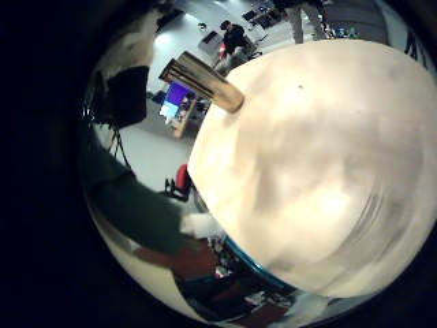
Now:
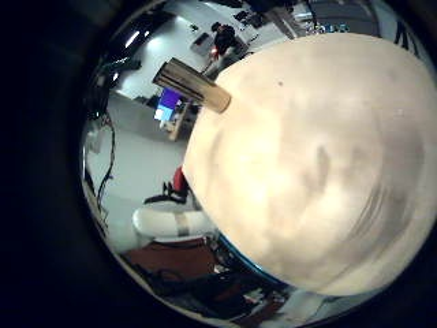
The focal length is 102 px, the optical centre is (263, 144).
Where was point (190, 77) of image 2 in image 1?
[201, 72]
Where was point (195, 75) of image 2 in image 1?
[207, 71]
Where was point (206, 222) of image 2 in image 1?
[212, 223]
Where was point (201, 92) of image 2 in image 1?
[212, 89]
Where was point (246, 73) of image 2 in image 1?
[259, 72]
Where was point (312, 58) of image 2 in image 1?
[331, 61]
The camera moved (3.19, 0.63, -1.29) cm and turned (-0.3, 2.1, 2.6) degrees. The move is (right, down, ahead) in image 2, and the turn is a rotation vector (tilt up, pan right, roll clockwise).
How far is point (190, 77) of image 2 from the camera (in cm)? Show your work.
Match in image 1: (201, 72)
Lens distortion: too large to triangulate
Depth by eye ≈ 27.3 cm
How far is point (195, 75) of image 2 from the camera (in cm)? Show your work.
Match in image 1: (207, 71)
Lens distortion: too large to triangulate
Depth by eye ≈ 28.5 cm
